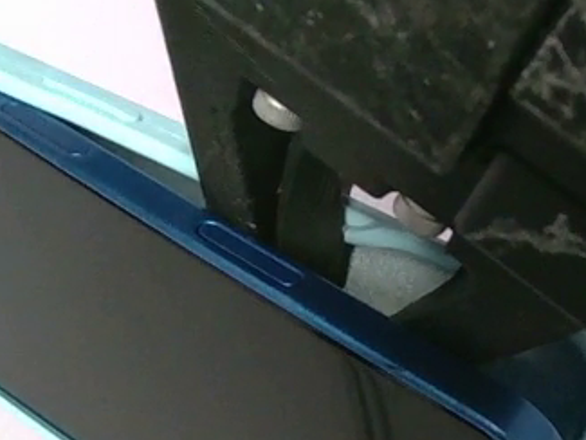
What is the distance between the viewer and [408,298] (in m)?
0.112

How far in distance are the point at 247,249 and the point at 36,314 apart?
58 mm

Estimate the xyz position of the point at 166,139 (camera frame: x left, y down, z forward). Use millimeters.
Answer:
(18, -12, 123)

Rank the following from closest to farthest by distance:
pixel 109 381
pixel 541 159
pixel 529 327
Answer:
1. pixel 541 159
2. pixel 529 327
3. pixel 109 381

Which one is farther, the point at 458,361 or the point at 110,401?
the point at 110,401

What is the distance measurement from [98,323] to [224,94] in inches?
2.24

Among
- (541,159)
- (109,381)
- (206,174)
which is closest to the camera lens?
(541,159)

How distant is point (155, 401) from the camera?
138 millimetres

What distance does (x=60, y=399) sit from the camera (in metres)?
0.161

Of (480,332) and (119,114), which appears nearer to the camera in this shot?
(480,332)

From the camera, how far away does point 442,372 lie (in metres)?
0.096

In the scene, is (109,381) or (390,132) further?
(109,381)

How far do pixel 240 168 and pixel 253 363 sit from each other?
2.9 centimetres

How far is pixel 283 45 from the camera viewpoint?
0.062 meters

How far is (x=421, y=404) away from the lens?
9.6 cm

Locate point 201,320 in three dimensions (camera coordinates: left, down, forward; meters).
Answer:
(0.013, 0.015, 0.117)

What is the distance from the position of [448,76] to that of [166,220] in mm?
67

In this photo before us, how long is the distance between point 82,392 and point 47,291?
0.076 feet

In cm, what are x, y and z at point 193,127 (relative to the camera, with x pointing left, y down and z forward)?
(1.2, -1.2, 10.5)

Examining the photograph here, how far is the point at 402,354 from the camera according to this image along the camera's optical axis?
97 mm

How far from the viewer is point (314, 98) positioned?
0.215 feet

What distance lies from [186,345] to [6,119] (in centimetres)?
4.4

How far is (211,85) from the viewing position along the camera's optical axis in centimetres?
9.8
